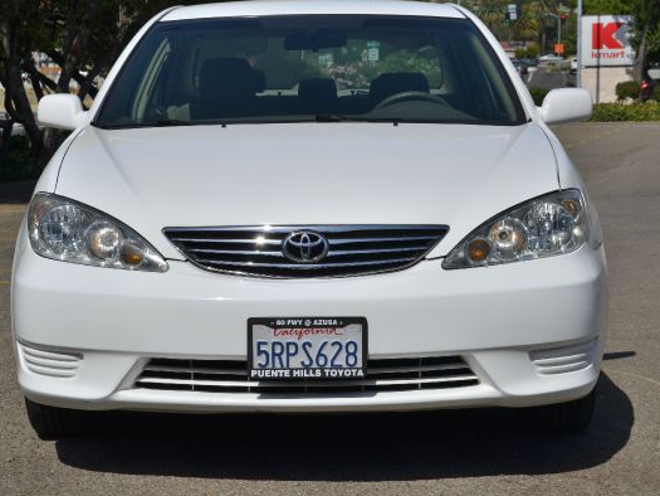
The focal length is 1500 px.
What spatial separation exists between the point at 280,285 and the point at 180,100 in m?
1.78

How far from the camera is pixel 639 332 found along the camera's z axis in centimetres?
751

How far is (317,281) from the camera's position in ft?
14.8

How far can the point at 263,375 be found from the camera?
14.9 ft

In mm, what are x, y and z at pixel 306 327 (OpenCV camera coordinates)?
(-71, 238, 4481)

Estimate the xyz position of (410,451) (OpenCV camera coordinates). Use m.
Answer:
(0.28, 0.70, 5.16)

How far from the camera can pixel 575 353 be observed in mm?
4779

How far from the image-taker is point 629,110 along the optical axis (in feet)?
120

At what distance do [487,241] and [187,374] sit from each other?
1012 mm

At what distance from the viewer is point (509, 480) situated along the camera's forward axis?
4794 mm

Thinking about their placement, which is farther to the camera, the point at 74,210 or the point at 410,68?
the point at 410,68

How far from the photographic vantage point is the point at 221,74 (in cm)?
605

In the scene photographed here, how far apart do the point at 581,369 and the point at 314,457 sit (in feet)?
3.14

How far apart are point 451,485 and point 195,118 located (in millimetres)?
1882

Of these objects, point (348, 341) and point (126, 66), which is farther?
point (126, 66)

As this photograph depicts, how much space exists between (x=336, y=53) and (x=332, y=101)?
1.72ft

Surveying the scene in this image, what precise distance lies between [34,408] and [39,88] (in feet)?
76.0

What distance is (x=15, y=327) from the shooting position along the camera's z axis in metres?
4.84

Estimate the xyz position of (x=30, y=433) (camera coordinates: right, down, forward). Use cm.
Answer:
(-109, 68, 548)

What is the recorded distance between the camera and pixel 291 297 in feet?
14.6

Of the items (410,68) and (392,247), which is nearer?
(392,247)
